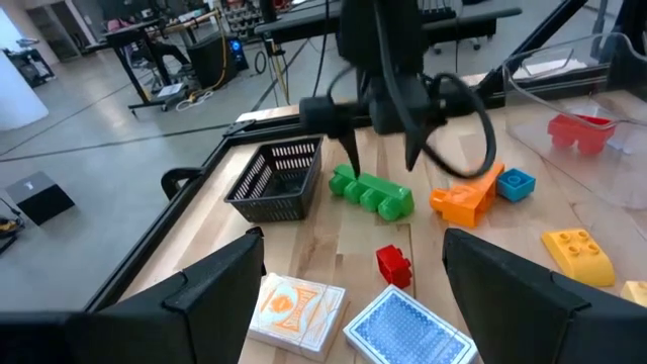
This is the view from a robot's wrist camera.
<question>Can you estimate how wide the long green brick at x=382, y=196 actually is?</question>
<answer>4.2 cm</answer>
